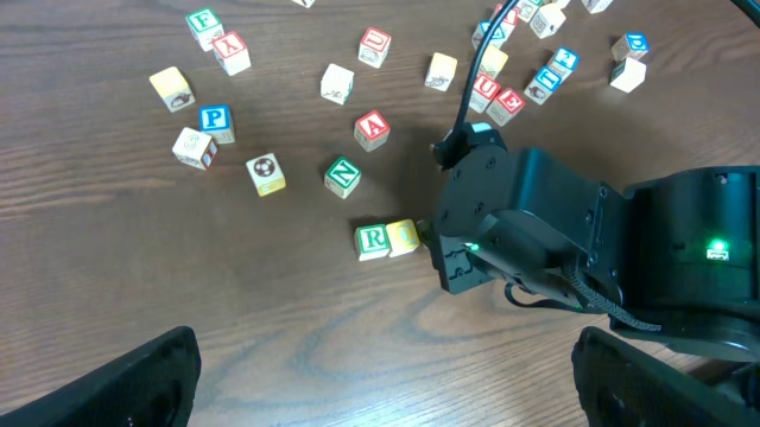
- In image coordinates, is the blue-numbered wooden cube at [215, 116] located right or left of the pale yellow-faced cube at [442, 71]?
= left
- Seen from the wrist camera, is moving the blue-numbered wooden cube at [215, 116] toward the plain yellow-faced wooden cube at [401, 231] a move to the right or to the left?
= right
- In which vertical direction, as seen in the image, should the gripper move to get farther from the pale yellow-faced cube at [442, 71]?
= down
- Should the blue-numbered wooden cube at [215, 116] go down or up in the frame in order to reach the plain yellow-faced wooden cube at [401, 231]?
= down
